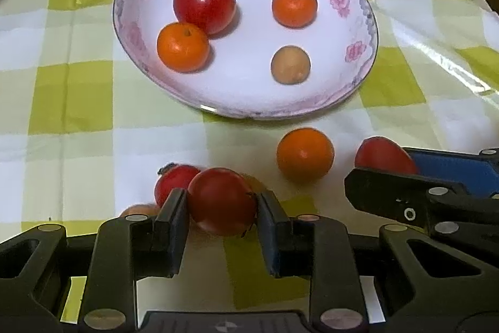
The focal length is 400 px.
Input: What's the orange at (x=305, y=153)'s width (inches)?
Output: The breadth of the orange at (x=305, y=153) is about 1.3 inches.
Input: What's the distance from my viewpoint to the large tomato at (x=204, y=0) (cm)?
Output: The range from the camera to the large tomato at (x=204, y=0) is 25.8 centimeters.
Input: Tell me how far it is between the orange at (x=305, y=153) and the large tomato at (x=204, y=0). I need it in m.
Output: Between the orange at (x=305, y=153) and the large tomato at (x=204, y=0), the distance is 0.119 meters.
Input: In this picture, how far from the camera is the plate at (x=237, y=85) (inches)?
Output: In camera coordinates, the plate at (x=237, y=85) has a depth of 10.4 inches.
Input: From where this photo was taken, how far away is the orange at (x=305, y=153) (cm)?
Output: Seen from the camera, the orange at (x=305, y=153) lies at a depth of 21.6 centimeters.
